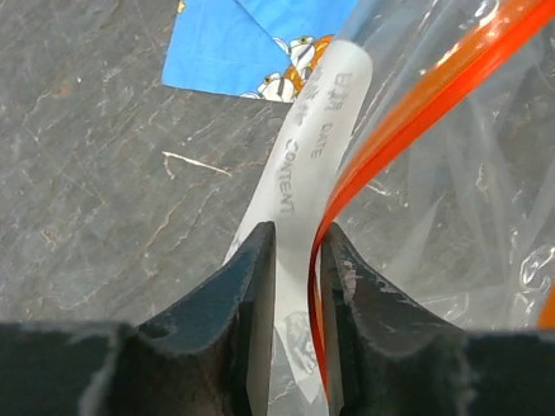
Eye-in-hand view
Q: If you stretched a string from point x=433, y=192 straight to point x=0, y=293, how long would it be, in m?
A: 0.415 m.
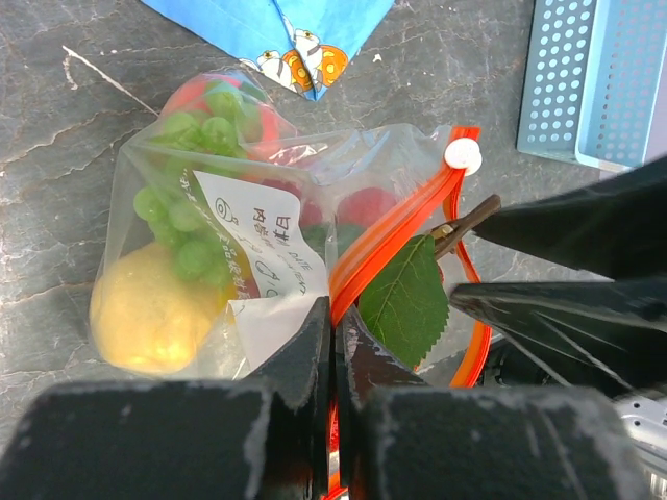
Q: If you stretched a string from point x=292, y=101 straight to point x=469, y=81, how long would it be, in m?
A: 0.235 m.
